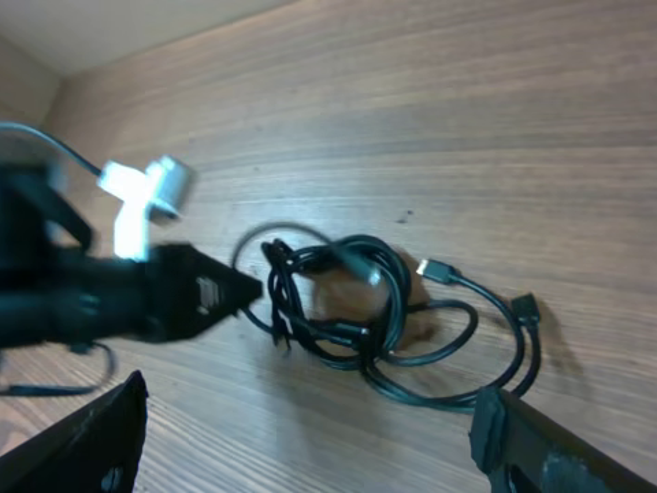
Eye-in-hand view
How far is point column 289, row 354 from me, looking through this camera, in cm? 38.9 cm.
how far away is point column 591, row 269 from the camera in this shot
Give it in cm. 29.1 cm.
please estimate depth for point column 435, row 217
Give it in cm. 36.1 cm.
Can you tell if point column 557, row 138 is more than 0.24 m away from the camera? Yes.
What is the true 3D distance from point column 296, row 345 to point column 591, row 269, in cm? 23.3 cm.
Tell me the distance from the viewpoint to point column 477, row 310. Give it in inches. 12.6 in.
